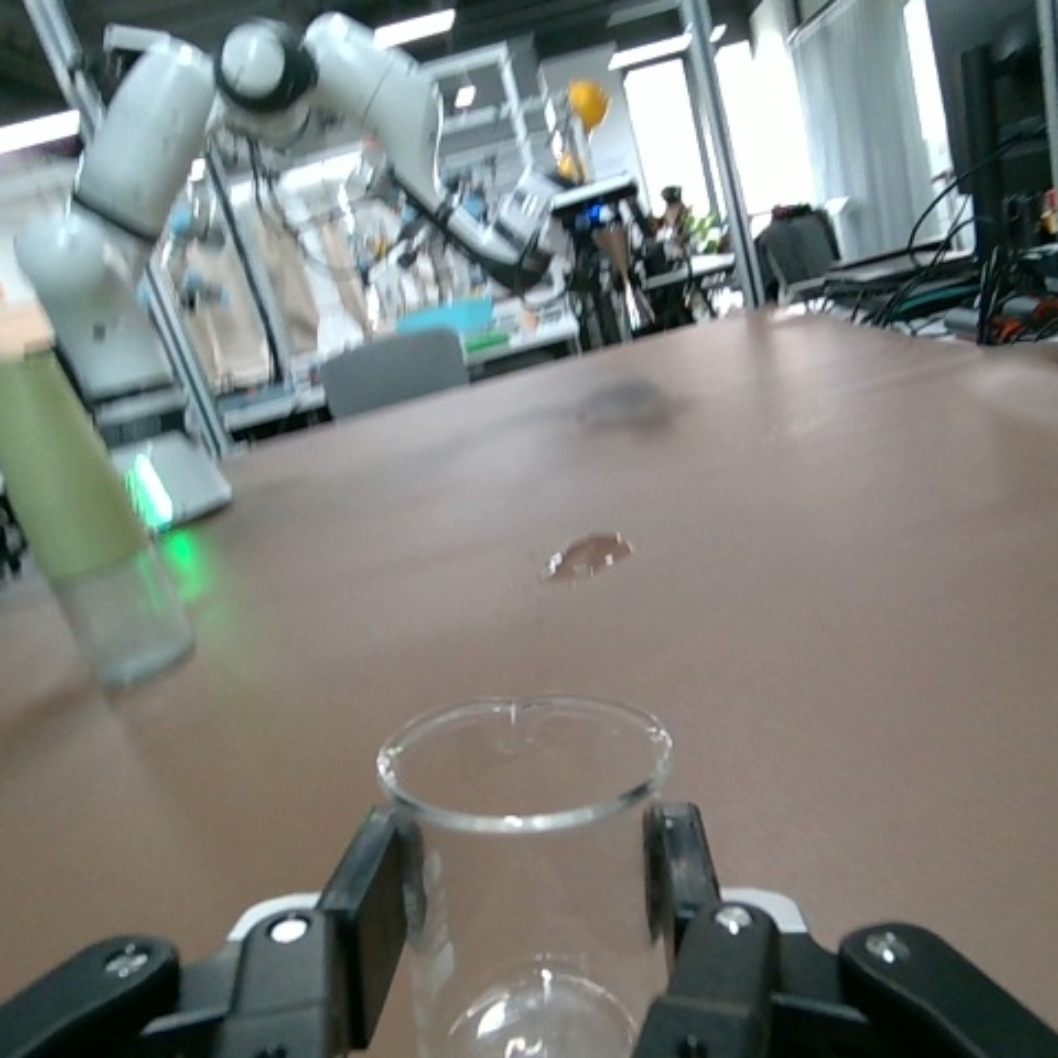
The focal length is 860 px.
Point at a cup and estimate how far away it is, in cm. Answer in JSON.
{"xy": [525, 794], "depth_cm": 16.5}
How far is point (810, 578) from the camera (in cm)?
48.1
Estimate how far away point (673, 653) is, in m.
0.440
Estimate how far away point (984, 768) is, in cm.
29.8
